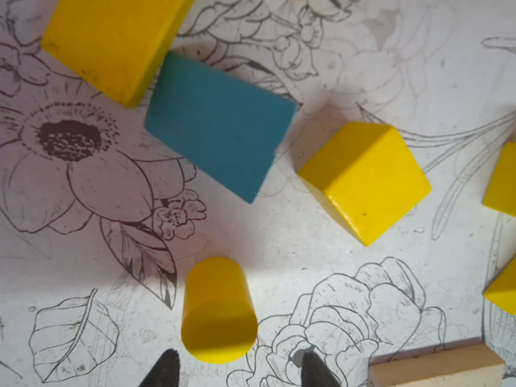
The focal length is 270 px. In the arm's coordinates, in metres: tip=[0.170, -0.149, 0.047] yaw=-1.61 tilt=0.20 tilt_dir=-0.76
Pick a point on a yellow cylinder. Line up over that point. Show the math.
Yellow cylinder: pixel (219, 324)
Spot straight below the gripper: (238, 342)
Offset right in the image ≈ -0.007 m
Offset up in the image ≈ 0.009 m
Image right, in the arm's axes = (cos(yaw), sin(yaw)) = (cos(-1.61), sin(-1.61)) = (-0.039, -0.999)
Image up, in the arm's axes = (-sin(yaw), cos(yaw)) = (0.999, -0.039)
Move = offset right × image right + offset up × image up = -0.007 × (-0.039, -0.999) + 0.009 × (0.999, -0.039) = (0.009, 0.007) m
New position = tip + move = (0.170, -0.149) + (0.009, 0.007) = (0.179, -0.142) m
Distance to move = √(0.009² + 0.007²) = 0.011 m
Lined up before moving (within 0.02 m)? 0.011 < 0.02, so yes
